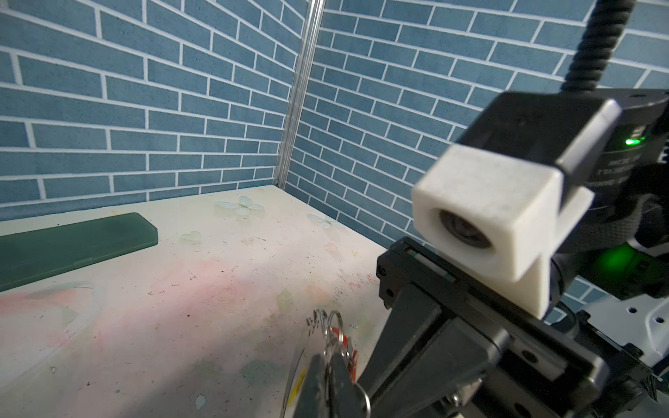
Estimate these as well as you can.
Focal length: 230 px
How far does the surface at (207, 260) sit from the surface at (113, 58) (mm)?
~347 millimetres

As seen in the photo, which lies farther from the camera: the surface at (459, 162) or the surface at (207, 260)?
The surface at (207, 260)

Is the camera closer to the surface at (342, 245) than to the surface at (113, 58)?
No

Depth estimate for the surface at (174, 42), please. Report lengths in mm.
~446 millimetres

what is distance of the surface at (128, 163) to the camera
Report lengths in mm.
~470 millimetres

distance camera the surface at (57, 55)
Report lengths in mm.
~342 millimetres

